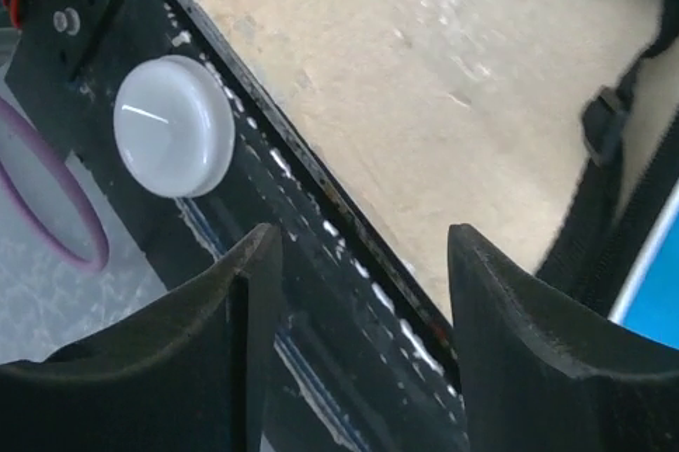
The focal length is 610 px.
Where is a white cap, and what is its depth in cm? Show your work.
Pixel: (174, 124)
Edge pixels: (173, 55), (173, 197)
Span in pixels = 197 - 55 = 142 px
Actual span ≈ 6.4 cm
Depth = focal length * actual span / span in pixels = 610 * 6.4 / 142 = 27.5 cm
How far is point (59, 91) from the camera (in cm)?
32.4
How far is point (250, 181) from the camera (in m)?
0.271
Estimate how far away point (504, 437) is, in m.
0.091
